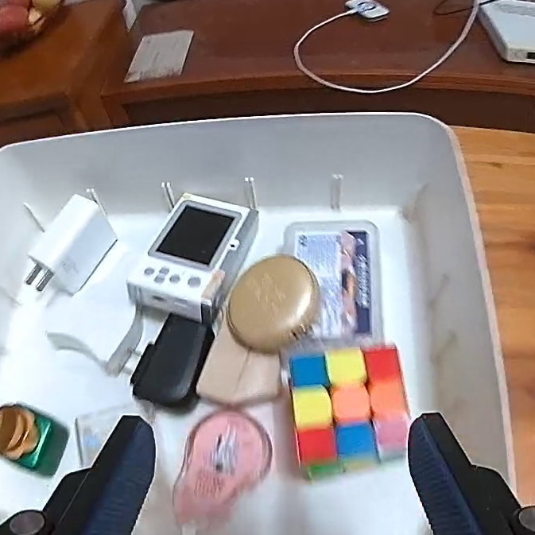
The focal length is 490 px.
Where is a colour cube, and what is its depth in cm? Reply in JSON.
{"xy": [348, 393], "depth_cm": 22.5}
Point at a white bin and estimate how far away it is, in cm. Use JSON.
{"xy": [388, 170], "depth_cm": 30.4}
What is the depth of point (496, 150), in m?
0.362
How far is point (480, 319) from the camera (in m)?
0.214
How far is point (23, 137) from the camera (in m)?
0.841
